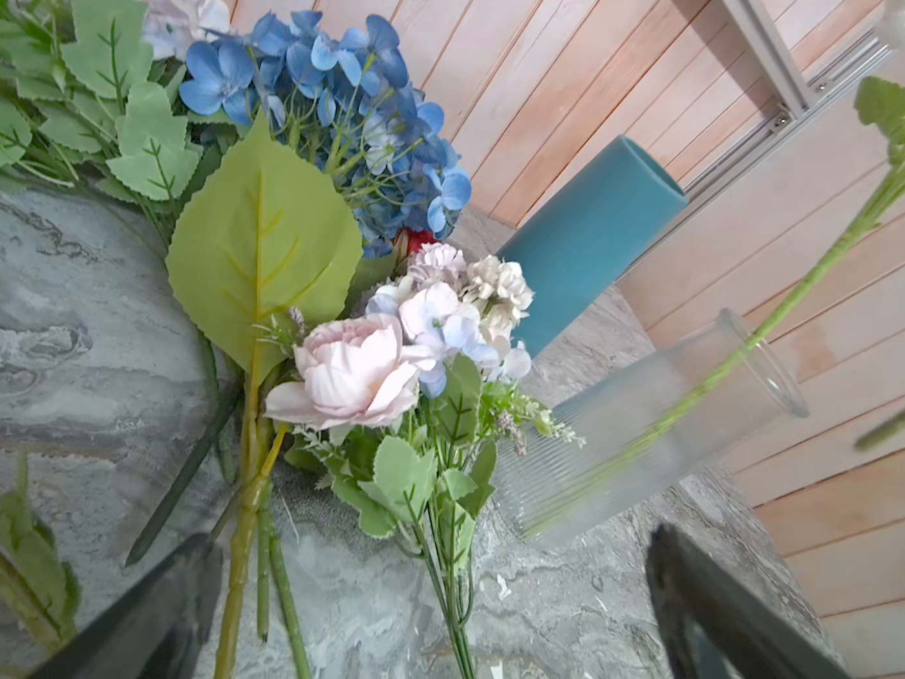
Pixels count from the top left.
Prompt: Which way, right or left in the image, would the bright blue hydrangea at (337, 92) be shoved if the blue vase were pushed straight into it? Answer in JSON.
Response: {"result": "left"}

Prompt: To keep a tool well away from the bright blue hydrangea, on which side of the blue vase should it wait, right or left in the image? Answer in JSON.
Response: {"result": "right"}

Prompt: Viewing this photo on a small screen that starts at the top and scrolls down, which of the bright blue hydrangea or the blue vase comes into view first? Answer in JSON.
Response: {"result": "the bright blue hydrangea"}

Prompt: Treating the image as a 2D array with row 0 at the bottom, is the bright blue hydrangea in a lower-numbered row than the blue vase? Answer in JSON.
Response: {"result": "no"}

